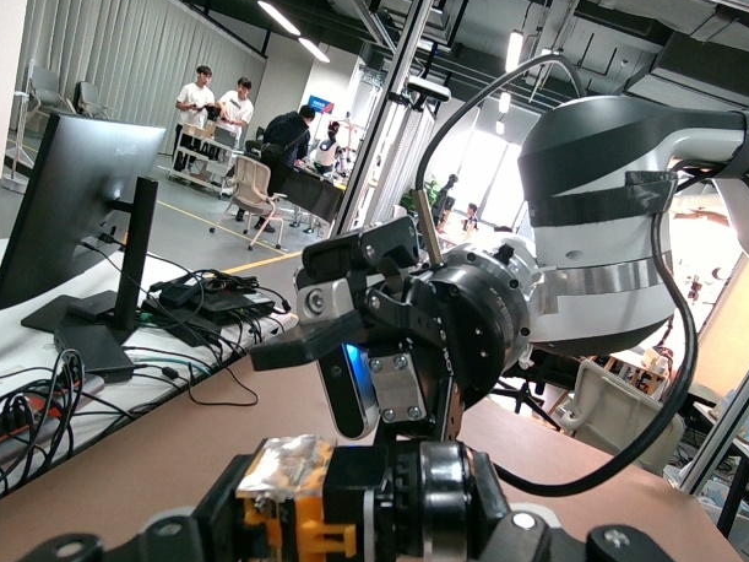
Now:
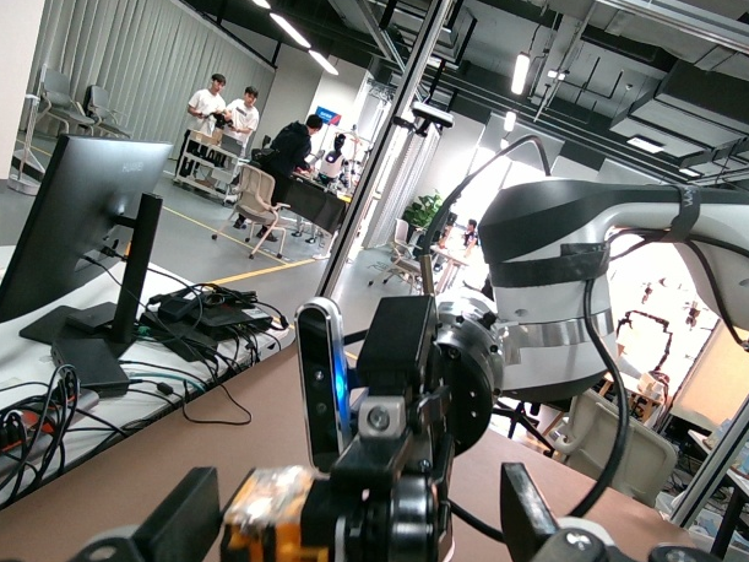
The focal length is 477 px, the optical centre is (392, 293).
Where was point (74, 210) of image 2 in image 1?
[69, 193]
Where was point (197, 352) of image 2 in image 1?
[201, 337]
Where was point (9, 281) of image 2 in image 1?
[7, 266]
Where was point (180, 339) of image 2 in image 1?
[184, 324]
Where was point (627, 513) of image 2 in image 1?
[636, 482]
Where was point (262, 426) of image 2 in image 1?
[270, 407]
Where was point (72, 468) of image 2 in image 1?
[82, 450]
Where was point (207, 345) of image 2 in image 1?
[211, 330]
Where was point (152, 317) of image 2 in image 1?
[154, 303]
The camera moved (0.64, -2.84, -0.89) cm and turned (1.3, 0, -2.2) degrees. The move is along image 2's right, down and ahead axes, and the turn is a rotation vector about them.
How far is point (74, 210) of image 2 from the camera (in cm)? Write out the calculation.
Match in image 1: (69, 193)
Lens distortion: small
Corrected for the turn = (69, 193) rotated by (-1.3, 0, 2.2) degrees = (74, 192)
Shift in y = 192 - 210 = -18 px
Pixels from centre = 192 - 293 = -101 px
Depth = (focal length * move down - pixels from centre * move ahead) / shift = (477 * (-2.84) - (-101) * (-0.89)) / (-18) = (-1354.68 - 89.89) / (-18) = -1444.57 / (-18) = 80.3 cm
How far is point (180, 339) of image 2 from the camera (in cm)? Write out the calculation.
Match in image 1: (184, 324)
Lens distortion: small
Corrected for the turn = (184, 324) rotated by (-1.3, 0, 2.2) degrees = (182, 327)
Shift in y = 327 - 339 = -12 px
Pixels from centre = 327 - 293 = 34 px
Depth = (focal length * move down - pixels from centre * move ahead) / shift = (477 * (-2.84) - 34 * (-0.89)) / (-12) = (-1354.68 - (-30.26)) / (-12) = -1324.42 / (-12) = 110.4 cm
